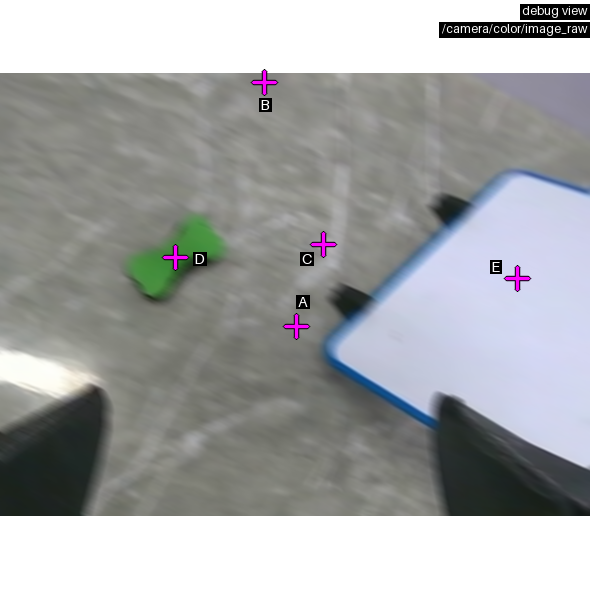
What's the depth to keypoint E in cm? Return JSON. {"result_cm": 47.0}
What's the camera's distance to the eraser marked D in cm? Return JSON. {"result_cm": 42.5}
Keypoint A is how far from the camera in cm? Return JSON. {"result_cm": 46.7}
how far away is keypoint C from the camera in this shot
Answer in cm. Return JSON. {"result_cm": 49.6}
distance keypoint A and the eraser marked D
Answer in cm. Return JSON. {"result_cm": 11.4}
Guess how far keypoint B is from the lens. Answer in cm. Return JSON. {"result_cm": 51.8}
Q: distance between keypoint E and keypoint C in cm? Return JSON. {"result_cm": 16.5}
